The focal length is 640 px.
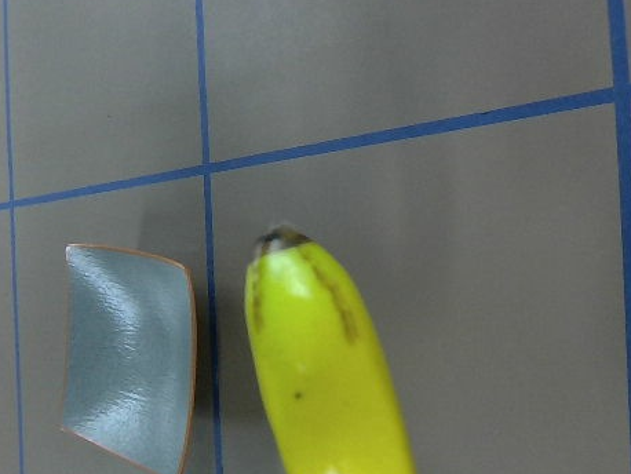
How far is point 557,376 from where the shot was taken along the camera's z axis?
0.434m

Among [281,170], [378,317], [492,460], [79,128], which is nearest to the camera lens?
[492,460]

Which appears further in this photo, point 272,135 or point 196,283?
point 196,283

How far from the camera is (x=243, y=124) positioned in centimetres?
62.5

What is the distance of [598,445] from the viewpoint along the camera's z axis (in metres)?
0.416

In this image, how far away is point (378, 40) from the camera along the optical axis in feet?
1.723

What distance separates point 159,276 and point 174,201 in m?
0.106

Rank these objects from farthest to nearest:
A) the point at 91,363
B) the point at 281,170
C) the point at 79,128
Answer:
the point at 79,128
the point at 91,363
the point at 281,170

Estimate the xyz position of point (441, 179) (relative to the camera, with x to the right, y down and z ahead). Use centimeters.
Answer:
(9.8, -4.4, 48.9)

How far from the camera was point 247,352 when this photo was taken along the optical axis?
62.4 centimetres

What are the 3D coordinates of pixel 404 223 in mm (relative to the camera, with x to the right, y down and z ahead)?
(72, -11, 510)

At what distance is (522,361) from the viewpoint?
44.9 centimetres

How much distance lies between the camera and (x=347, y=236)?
54.7cm

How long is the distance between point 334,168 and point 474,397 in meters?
0.224

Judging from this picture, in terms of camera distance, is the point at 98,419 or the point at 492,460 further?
the point at 98,419

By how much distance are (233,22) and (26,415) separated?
2.030 ft

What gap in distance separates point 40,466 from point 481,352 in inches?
26.79

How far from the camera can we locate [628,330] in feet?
1.323

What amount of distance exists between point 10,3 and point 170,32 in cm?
36.3

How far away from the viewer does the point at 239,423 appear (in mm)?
633

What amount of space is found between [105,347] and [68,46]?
393 millimetres

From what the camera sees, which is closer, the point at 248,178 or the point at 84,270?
the point at 248,178

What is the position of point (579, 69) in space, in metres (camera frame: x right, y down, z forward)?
(0.179, -0.114, 0.423)
